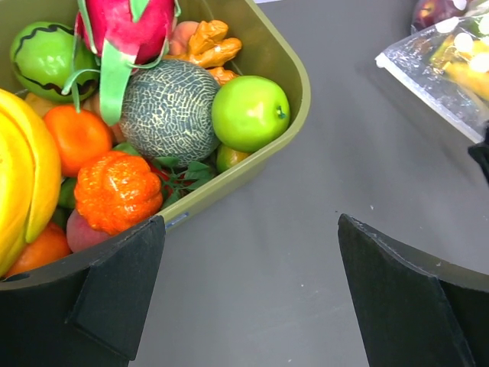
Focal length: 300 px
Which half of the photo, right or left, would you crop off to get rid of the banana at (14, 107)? Left.
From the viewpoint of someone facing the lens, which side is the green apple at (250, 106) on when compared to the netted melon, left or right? Left.
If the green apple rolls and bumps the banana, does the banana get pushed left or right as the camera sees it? Left.
